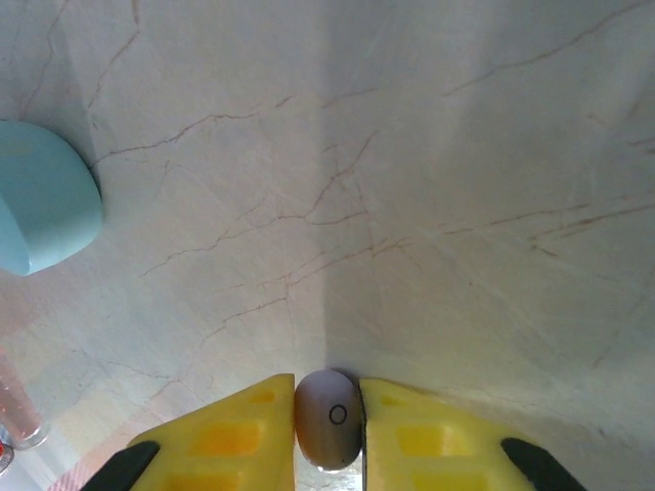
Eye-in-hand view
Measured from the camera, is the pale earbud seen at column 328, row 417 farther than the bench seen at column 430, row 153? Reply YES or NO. YES
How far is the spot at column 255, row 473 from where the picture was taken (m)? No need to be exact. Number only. 0.06
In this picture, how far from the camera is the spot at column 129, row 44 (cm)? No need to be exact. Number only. 8
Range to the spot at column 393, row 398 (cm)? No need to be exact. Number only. 8
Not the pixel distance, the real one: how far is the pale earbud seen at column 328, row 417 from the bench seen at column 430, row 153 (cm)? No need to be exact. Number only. 6
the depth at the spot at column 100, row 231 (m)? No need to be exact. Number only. 0.13
